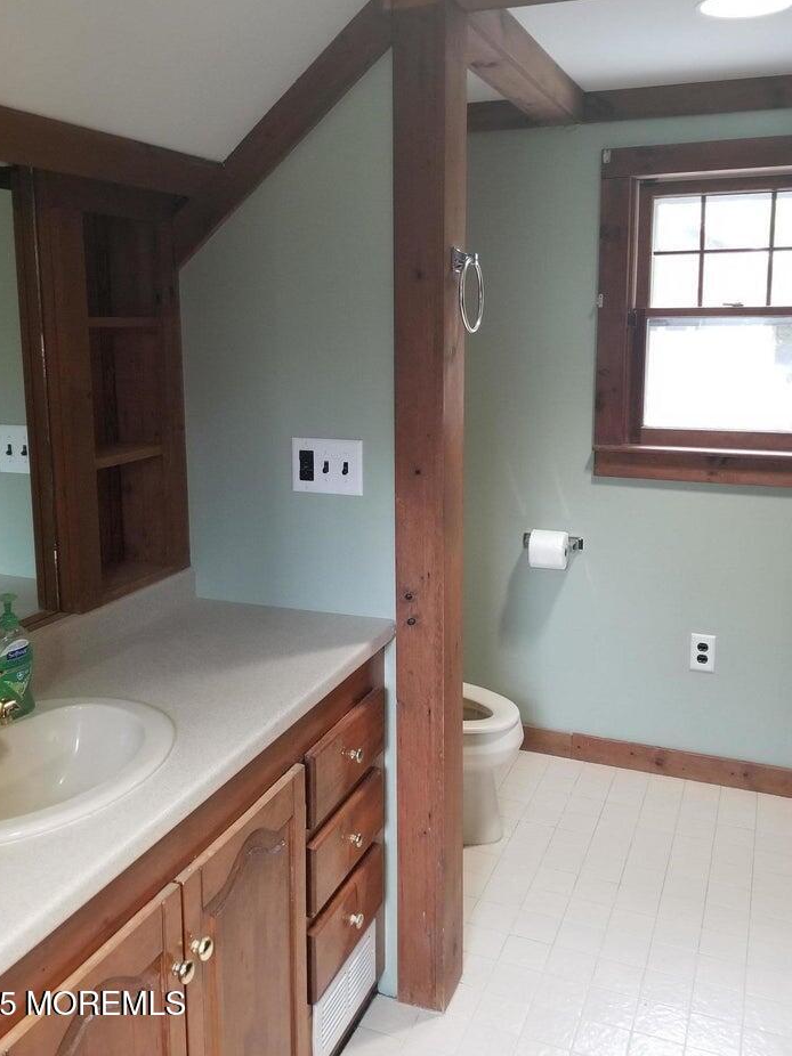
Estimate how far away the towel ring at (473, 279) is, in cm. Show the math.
Endpoints: (459, 248), (474, 335)
True size ≈ 16.6 cm
Apparent size = √((474 - 459)² + (335 - 248)²) = 88 px
Focal length ≈ 880 px
Depth = focal length × true size / apparent size = 880 × 16.6 / 88 = 166.0 cm
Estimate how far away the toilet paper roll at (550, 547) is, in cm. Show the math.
Endpoints: (527, 550), (568, 550)
True size ≈ 13.3 cm
Apparent size = 568 - 527 = 41 px
Depth = focal length × true size / apparent size = 880 × 13.3 / 41 = 285.5 cm
